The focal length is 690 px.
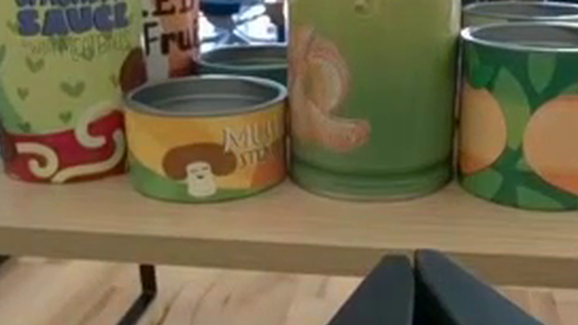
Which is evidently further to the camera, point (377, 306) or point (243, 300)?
point (243, 300)

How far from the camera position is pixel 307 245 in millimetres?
231

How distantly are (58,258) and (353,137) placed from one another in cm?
11.3

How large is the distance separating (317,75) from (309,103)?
0.041ft

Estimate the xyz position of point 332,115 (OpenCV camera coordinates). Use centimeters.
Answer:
(1.7, -1.7, 25.3)

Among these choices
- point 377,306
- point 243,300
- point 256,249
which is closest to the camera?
point 377,306

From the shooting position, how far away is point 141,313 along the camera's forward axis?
0.458m

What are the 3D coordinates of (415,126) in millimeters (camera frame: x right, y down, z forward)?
(47, -13, 252)

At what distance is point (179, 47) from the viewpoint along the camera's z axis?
1.124 feet

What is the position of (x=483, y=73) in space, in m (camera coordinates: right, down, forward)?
(0.071, -0.032, 0.245)

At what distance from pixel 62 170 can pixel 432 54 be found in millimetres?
152

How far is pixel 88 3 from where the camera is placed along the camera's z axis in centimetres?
26.3

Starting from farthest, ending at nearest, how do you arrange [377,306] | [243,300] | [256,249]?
[243,300], [256,249], [377,306]

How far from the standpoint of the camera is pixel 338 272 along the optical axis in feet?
0.758

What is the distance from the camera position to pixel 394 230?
238 mm

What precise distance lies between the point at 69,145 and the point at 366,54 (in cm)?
12.3

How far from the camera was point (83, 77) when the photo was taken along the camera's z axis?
0.886ft

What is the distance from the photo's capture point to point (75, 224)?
249 millimetres

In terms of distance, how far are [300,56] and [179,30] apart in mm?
105

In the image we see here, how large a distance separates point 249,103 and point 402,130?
65 millimetres

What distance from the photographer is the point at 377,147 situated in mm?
253

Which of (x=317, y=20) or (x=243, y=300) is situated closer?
(x=317, y=20)

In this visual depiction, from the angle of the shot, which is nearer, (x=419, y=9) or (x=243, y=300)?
(x=419, y=9)
